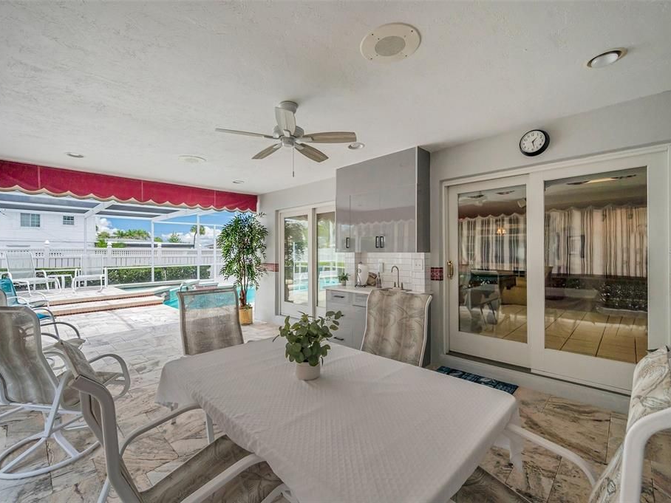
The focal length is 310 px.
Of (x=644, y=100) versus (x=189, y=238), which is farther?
(x=189, y=238)

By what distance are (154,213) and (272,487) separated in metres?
9.73

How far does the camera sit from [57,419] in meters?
2.40

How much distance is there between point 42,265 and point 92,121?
8567 mm

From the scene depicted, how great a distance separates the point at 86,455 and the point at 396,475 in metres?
2.21

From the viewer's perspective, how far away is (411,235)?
139 inches

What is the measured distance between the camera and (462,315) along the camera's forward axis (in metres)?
3.57

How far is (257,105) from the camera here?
2.47 m

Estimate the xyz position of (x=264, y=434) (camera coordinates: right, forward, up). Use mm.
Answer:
(-256, 1117, -655)

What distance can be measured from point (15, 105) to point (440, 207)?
393 centimetres

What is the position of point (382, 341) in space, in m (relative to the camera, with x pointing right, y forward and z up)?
(0.35, 2.35, -0.68)

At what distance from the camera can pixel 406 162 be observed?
3.55 meters

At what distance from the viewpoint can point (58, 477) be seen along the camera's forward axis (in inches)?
71.7

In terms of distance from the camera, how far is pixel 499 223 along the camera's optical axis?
3.29 meters

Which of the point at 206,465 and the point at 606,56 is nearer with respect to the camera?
the point at 206,465

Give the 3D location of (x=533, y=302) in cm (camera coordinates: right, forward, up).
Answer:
(191, 303, -49)

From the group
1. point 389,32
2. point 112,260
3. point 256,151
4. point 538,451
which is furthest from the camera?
point 112,260

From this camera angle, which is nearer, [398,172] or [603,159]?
[603,159]

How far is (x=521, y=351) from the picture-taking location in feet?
10.3

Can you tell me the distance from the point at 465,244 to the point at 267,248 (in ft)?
12.2

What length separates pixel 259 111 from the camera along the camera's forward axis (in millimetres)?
2576

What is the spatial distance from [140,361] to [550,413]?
4.25 m

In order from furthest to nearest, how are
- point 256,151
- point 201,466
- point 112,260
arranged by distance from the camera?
point 112,260
point 256,151
point 201,466
